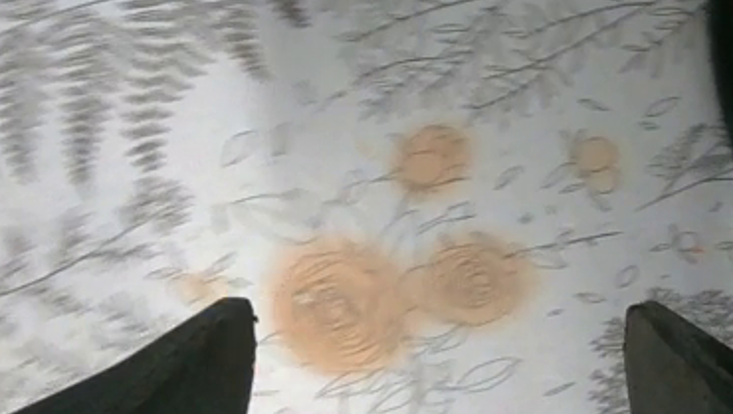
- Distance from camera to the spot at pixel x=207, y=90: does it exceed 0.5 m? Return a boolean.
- false
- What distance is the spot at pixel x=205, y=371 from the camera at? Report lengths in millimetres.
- around 122 mm
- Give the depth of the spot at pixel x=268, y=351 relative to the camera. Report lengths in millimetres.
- around 271 mm
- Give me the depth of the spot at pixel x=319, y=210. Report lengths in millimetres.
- around 251 mm
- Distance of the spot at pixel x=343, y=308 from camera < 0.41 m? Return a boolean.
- true
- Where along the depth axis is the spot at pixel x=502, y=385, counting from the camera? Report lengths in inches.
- around 10.2 in
